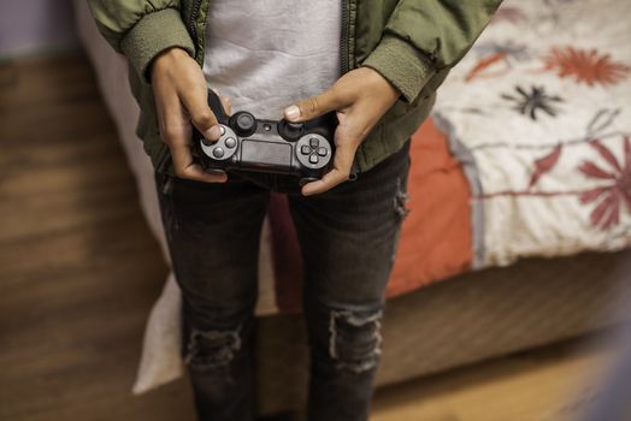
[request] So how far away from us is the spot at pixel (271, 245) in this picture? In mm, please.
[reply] The spot at pixel (271, 245) sits about 1640 millimetres away.
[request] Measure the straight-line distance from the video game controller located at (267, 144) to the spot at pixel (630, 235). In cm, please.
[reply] 81.0 centimetres or so.
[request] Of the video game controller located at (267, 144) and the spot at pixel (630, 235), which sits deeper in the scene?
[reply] The spot at pixel (630, 235) is the farther one.
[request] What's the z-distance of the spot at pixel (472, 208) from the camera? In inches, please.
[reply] Roughly 68.9 inches from the viewpoint.
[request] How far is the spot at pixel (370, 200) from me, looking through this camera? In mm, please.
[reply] Roughly 1376 millimetres.
